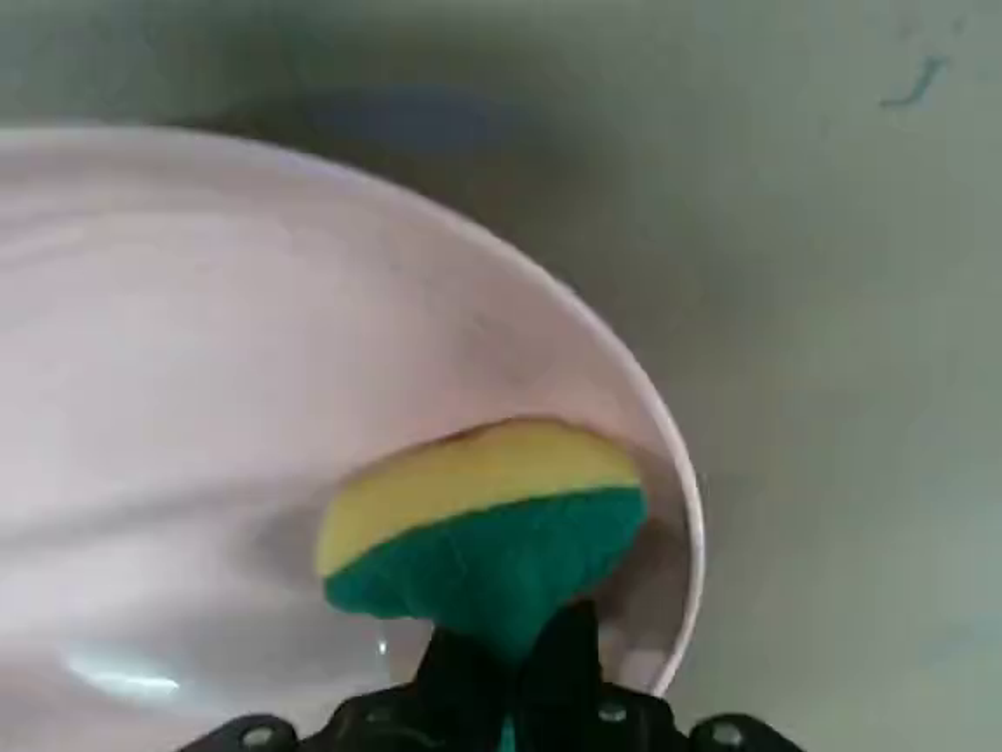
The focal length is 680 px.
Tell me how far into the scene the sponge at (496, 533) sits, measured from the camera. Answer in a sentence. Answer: From where the picture was taken, the sponge at (496, 533) is about 14 cm away.
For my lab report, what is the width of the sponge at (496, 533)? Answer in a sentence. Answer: Width-wise, the sponge at (496, 533) comes in at 6 cm.
